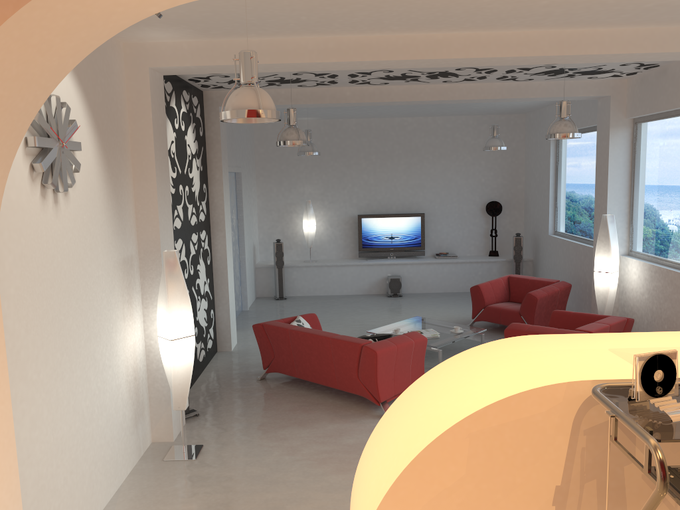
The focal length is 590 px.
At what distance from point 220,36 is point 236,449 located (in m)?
3.50

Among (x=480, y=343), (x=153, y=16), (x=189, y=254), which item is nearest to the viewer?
(x=153, y=16)

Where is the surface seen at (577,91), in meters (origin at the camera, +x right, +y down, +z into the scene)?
(3.08, -2.12, 7.64)

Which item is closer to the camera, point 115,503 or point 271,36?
point 115,503

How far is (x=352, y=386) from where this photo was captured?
19.5 feet

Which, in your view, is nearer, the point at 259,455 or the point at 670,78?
the point at 259,455

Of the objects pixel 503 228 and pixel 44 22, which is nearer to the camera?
pixel 44 22

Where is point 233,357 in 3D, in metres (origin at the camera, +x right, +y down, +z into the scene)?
(-1.42, 1.37, 7.84)

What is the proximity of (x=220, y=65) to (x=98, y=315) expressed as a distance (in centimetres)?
226

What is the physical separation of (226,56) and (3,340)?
334cm

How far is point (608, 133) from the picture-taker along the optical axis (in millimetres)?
7741

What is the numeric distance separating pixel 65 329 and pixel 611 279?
6.38 m

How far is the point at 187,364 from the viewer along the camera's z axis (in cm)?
497

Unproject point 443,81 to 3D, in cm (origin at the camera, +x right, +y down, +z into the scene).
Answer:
(130, -218, 739)

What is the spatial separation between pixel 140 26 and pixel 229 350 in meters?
4.80

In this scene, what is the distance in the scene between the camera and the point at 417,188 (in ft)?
39.7

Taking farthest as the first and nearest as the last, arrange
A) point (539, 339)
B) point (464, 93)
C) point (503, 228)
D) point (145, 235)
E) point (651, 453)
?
point (503, 228), point (464, 93), point (145, 235), point (539, 339), point (651, 453)

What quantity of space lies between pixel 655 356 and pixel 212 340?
6888 mm

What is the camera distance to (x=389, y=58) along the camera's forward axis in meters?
4.90

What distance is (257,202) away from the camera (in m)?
12.2

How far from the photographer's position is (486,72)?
6.83 metres

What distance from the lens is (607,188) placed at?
7.80 m

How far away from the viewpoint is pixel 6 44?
1.71 metres
